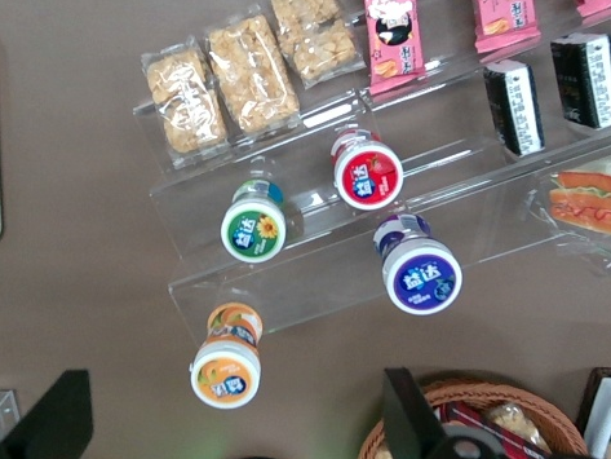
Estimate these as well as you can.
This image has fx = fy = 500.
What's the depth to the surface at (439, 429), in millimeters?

110 millimeters, roughly.

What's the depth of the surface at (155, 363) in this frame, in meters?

Around 0.664 meters.

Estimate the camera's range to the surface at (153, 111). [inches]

Somewhere near 21.5 inches.

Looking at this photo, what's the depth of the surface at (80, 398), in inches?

Looks like 5.1 inches.

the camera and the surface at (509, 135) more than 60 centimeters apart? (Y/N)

N.

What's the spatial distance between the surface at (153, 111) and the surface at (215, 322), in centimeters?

Roughly 25.7 centimeters.

